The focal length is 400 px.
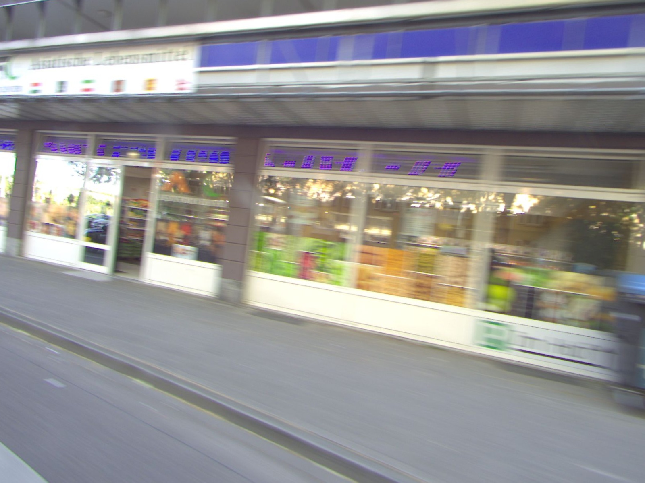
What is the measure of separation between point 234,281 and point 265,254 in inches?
30.0

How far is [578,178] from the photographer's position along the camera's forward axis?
6740 mm

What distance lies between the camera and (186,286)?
796cm

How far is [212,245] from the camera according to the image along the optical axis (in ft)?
25.4

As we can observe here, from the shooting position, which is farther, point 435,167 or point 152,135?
point 152,135

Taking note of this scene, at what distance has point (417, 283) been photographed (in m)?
6.10

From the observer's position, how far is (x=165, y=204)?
8.32m

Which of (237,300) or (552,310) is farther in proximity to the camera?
(237,300)

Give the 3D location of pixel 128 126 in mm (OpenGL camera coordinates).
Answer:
(-4027, 2308, -8570)

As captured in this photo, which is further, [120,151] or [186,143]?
[120,151]

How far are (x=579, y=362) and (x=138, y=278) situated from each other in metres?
8.50

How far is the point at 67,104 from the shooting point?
7459mm

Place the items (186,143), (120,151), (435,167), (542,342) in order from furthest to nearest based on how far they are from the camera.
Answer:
(120,151) > (186,143) > (435,167) > (542,342)

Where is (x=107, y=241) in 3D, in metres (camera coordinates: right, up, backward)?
(-4.52, 0.00, -8.65)

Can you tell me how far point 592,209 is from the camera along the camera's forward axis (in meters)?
7.88

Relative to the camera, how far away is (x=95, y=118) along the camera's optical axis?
845 centimetres

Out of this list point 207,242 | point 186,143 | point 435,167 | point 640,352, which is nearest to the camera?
point 640,352

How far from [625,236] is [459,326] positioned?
269cm

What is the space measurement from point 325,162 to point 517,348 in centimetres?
458

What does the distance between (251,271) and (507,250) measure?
40.1 ft

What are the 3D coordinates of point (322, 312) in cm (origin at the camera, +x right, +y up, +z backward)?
(1, -116, -674)

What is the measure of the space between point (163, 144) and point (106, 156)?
267cm

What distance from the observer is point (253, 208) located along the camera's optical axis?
7282 mm
